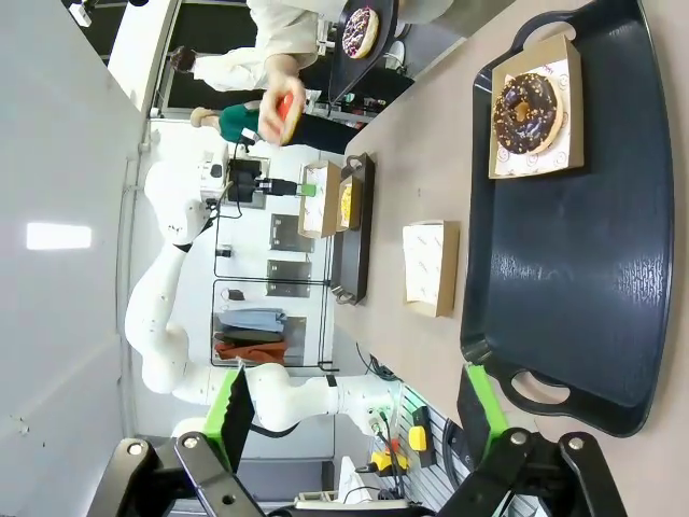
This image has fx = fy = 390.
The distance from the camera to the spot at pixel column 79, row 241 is 2638 mm.
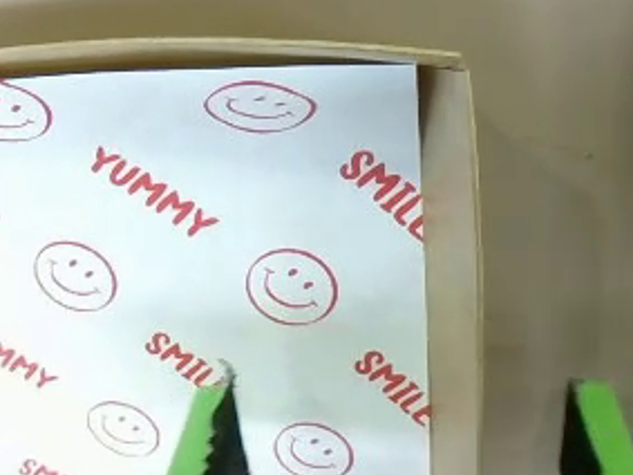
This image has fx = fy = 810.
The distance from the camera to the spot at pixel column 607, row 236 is 139 mm.
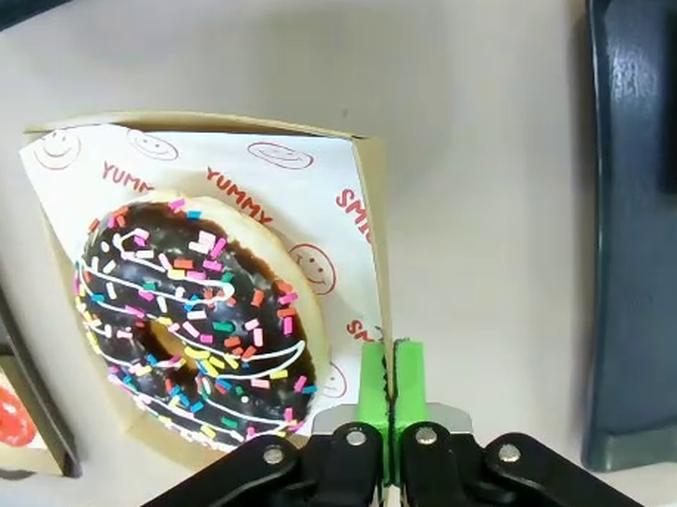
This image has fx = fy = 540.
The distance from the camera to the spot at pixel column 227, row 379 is 158 mm.
